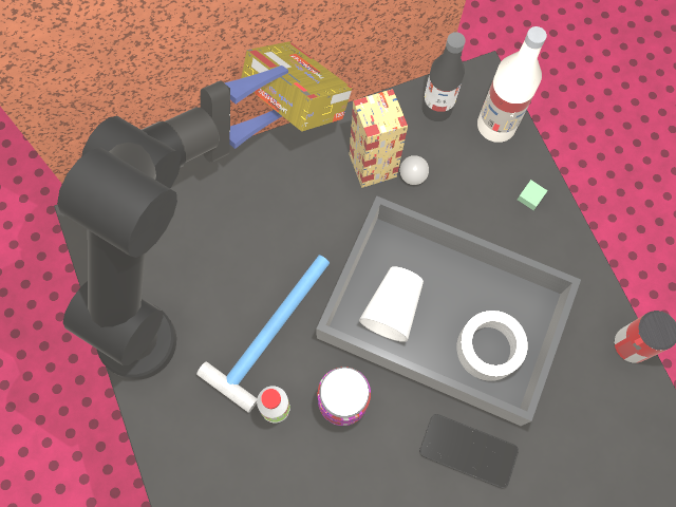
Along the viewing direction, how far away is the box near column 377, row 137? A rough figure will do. 128 centimeters
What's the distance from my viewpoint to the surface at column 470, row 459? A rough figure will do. 131 centimeters
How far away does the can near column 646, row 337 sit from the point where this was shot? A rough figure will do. 127 centimeters
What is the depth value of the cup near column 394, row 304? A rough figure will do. 131 centimeters
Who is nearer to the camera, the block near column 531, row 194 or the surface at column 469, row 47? the block near column 531, row 194
